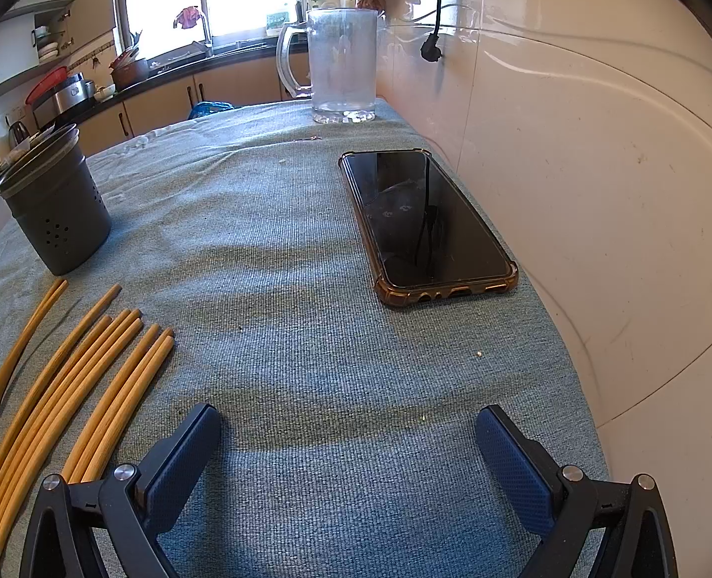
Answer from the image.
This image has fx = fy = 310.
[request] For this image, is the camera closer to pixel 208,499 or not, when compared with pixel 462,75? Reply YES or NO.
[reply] YES.
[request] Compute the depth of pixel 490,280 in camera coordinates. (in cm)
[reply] 14.6 cm.
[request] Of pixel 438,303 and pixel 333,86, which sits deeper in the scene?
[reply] Pixel 333,86.
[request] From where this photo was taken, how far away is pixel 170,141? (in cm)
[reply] 32.6 cm.
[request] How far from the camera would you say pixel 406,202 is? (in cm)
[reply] 18.9 cm.
